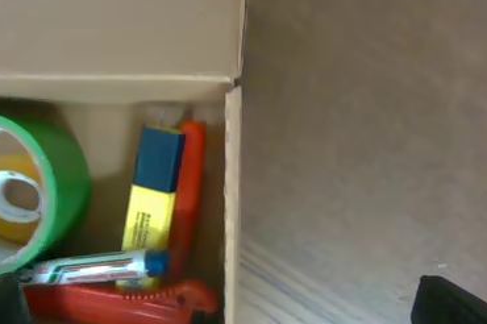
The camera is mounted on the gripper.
Left or right: which lateral move takes the gripper toward the red utility knife seen at (123,302)? left
Would the gripper's fingertips need to travel 33 centimeters or less in a straight line to reach the pen seen at (90,268)? Yes or no? Yes
